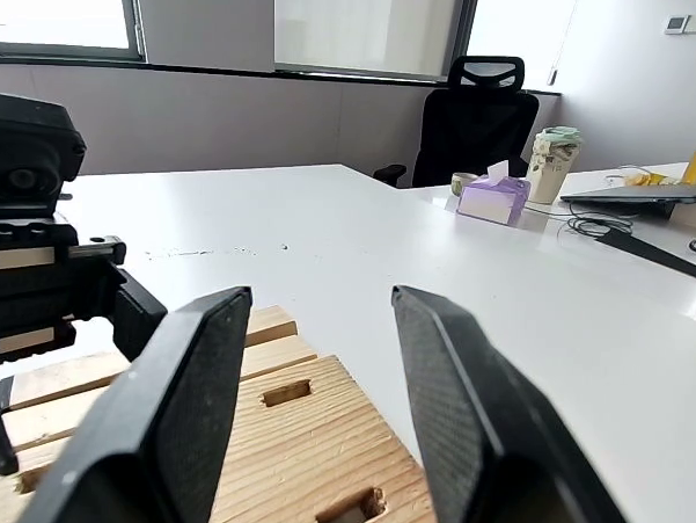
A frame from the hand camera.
### Could you estimate how far pixel [687, 270] is from the camera? (Unit: cm)
46.2 cm

### Give me the range from the camera to pixel [453, 253]. (Unit: cm)
46.6 cm

### Let me know the depth of pixel [528, 276]. (Unit: cm)
42.3 cm

### Depth estimate for pixel [498, 274], please. (Unit: cm)
42.4 cm

### Find which of pixel [601, 313] and pixel [574, 224] lies farther from the camera.
pixel [574, 224]

